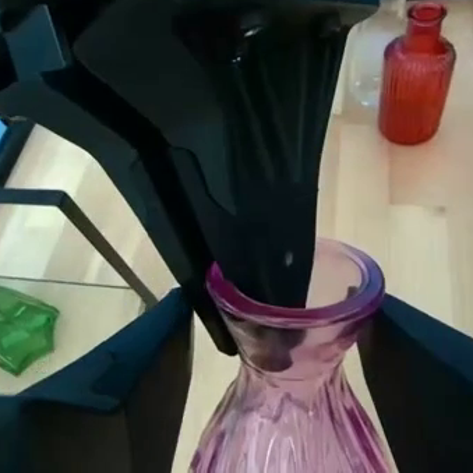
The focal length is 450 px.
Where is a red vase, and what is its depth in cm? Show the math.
Pixel: (420, 55)
Edges: (400, 142), (432, 4)
Span in the image = sqrt((432 - 400)^2 + (142 - 4)^2) = 142 px
Physical span: about 12.6 cm
Depth = focal length * physical span / span in the image = 450 * 12.6 / 142 = 39.9 cm
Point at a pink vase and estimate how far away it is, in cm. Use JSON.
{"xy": [290, 424], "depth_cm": 10.5}
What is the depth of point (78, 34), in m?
0.092
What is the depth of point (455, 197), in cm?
40.2
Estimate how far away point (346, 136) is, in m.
0.463
